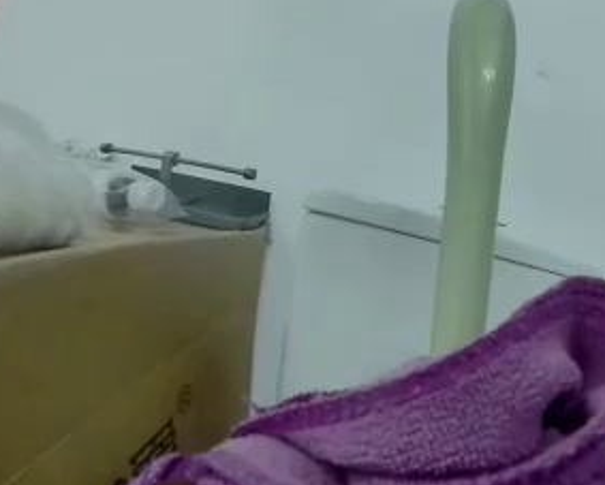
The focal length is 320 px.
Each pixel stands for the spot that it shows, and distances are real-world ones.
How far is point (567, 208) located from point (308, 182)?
0.476 metres

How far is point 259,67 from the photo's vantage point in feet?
1.922

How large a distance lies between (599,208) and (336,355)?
56.2 cm

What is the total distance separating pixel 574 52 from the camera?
0.434m

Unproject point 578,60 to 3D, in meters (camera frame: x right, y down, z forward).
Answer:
(0.477, -0.381, 0.433)

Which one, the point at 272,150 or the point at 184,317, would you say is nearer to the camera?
the point at 184,317

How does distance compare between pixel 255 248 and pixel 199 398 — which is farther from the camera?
pixel 255 248

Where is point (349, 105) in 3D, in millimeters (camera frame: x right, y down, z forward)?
(69, -234, 546)

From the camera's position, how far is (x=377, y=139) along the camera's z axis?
0.536 meters

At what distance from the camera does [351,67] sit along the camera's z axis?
543 millimetres

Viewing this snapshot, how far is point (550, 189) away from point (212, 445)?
27.86 inches

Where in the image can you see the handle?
(475, 157)

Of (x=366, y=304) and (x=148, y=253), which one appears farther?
(x=366, y=304)

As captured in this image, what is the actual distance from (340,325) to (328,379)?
0.070 meters

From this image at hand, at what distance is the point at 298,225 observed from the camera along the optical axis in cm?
57.7

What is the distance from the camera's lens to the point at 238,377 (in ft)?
1.727

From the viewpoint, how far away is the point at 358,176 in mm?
547

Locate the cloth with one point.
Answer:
(452, 447)

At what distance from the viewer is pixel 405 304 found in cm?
32.4
